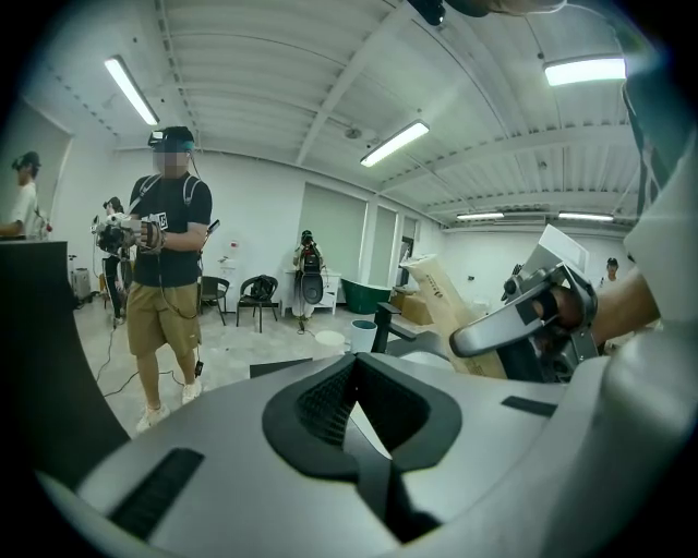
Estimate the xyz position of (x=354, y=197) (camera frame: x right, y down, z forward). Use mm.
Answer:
(80, -1815, 3604)

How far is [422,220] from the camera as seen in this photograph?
4688 millimetres

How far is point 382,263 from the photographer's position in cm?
427.0

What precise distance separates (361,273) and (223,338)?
300.6 centimetres

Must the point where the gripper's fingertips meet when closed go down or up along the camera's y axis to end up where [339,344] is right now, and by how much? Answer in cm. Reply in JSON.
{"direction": "down", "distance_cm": 13.2}

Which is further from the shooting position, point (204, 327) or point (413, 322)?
point (413, 322)

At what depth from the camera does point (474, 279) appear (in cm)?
431.4

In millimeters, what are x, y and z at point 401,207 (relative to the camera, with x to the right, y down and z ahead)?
(1391, -1895, 4260)

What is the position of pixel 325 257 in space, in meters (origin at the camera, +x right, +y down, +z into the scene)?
(-0.552, -0.388, 3.455)

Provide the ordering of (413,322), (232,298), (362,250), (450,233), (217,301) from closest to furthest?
(217,301), (232,298), (413,322), (362,250), (450,233)

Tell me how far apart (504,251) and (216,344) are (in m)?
6.25

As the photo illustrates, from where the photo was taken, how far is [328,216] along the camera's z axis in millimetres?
3358

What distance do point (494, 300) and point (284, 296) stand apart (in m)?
5.27

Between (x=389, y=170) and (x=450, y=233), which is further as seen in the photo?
(x=450, y=233)

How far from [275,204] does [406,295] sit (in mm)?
3195

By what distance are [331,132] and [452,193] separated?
292.0cm

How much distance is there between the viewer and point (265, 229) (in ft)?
8.80

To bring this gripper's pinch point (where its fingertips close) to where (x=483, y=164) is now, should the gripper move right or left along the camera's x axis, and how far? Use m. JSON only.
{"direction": "right", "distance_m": 2.093}

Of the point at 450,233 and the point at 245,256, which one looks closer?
the point at 245,256

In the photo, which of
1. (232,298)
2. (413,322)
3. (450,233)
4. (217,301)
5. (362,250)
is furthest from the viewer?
(450,233)

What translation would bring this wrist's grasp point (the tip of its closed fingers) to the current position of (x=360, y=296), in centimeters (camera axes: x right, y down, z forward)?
(16.6, 35.8, 307.9)

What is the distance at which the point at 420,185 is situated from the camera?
10.605 feet

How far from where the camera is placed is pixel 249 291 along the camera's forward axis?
8.017 feet

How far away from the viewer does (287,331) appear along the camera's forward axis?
2.14 metres

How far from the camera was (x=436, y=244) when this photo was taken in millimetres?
5147

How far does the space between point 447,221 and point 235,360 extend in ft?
20.67

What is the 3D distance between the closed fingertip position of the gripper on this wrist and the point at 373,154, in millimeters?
2558
